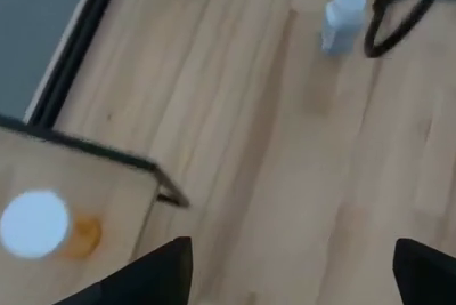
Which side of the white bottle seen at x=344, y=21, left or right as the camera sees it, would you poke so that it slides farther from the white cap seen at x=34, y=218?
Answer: Left.
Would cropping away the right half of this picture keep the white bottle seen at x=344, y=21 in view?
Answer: No.
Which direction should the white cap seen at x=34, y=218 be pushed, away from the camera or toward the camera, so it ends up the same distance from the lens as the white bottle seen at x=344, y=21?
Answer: Away from the camera.
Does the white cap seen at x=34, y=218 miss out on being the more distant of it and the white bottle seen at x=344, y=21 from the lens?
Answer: Yes.
